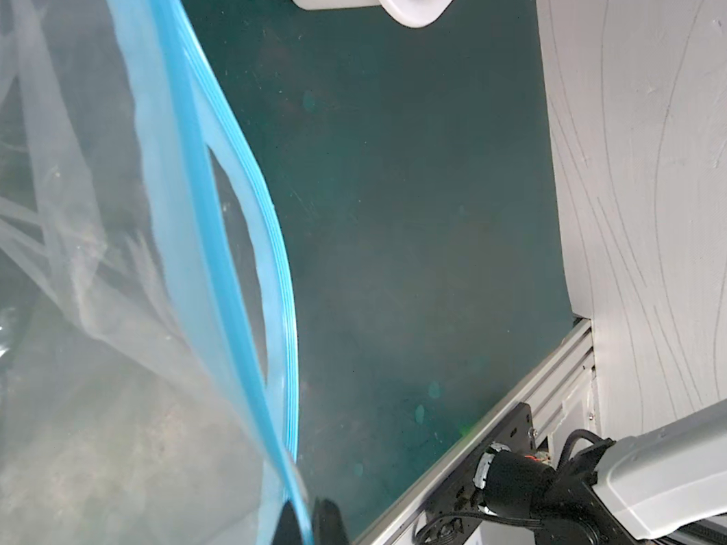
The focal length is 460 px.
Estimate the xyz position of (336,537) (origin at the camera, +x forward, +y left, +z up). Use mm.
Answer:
(83, 5, -45)

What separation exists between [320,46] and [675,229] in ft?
1.654

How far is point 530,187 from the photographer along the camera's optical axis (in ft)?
1.889

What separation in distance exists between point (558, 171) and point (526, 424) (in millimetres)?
327

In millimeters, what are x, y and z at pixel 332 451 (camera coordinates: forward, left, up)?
(366, 26, -133)

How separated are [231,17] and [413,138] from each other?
18.8cm

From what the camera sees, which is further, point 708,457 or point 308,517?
point 708,457

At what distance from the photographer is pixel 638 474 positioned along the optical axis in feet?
1.220

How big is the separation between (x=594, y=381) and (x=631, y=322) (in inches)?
4.01

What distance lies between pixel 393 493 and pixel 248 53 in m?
0.359

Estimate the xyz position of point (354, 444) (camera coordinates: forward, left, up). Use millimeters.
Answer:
(382, 10, -132)

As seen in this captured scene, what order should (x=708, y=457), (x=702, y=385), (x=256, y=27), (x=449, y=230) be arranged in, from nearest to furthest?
1. (x=256, y=27)
2. (x=708, y=457)
3. (x=449, y=230)
4. (x=702, y=385)

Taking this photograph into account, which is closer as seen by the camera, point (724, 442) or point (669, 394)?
point (724, 442)

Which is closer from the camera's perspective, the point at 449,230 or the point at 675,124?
the point at 449,230

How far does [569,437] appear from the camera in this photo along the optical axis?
2.200ft

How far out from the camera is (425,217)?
1.425 feet

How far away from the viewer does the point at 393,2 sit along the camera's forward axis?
246 mm

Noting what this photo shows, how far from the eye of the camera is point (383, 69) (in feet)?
1.268

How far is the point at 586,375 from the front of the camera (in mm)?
708

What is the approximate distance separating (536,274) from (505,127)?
0.575ft

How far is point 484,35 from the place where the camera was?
49.1 centimetres

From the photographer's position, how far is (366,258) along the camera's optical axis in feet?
1.253

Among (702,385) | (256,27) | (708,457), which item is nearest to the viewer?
(256,27)
